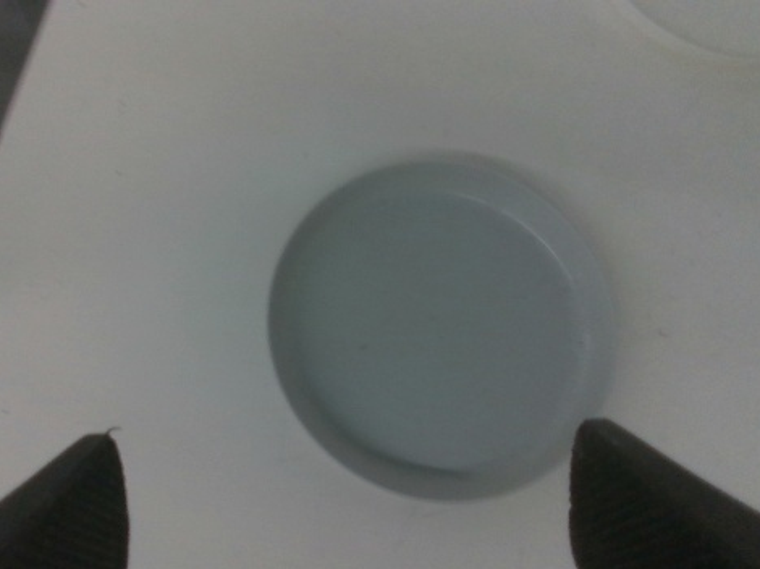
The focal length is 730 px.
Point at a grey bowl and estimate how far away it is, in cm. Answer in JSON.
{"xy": [442, 325], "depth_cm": 39.4}
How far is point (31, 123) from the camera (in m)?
0.410
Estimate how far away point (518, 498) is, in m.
0.375
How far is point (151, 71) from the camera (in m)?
0.425
